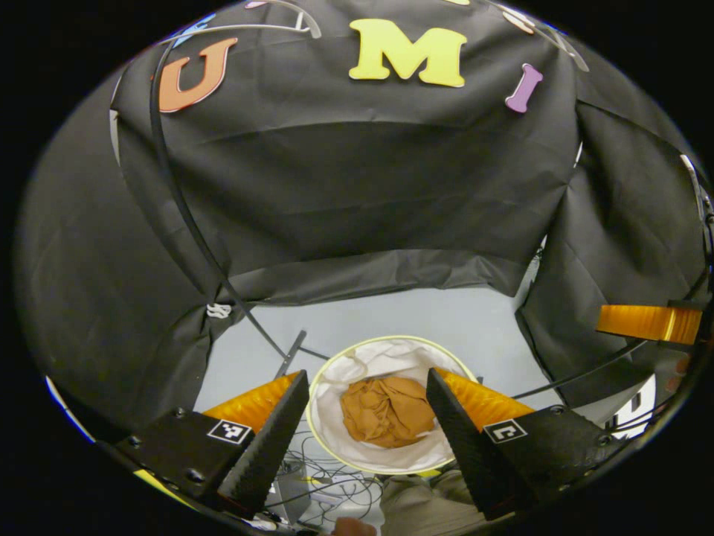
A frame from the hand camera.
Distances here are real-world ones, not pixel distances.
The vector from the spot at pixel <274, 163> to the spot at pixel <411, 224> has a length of 51 centimeters.
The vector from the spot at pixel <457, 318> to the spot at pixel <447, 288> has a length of 21 centimeters.
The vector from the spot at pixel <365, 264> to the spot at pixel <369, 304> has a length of 30 centimeters.
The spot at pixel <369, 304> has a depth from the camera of 122 centimeters.
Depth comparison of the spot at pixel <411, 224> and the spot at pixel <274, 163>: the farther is the spot at pixel <411, 224>.
